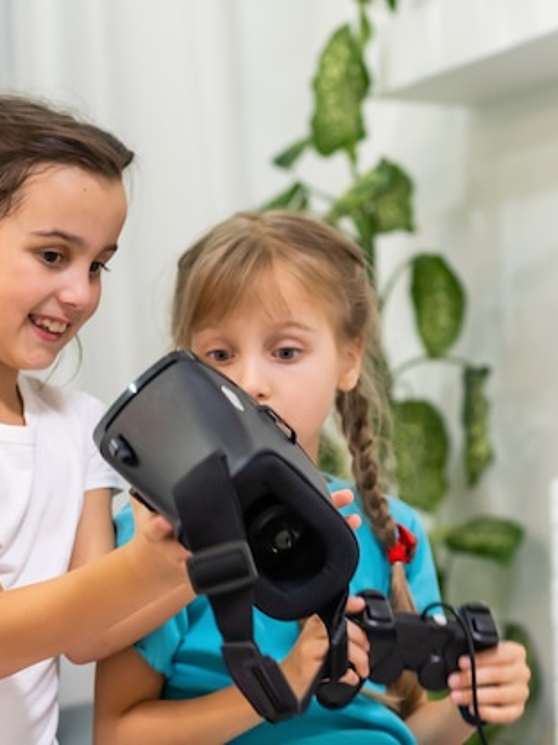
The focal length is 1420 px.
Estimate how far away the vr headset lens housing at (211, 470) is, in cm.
85.5
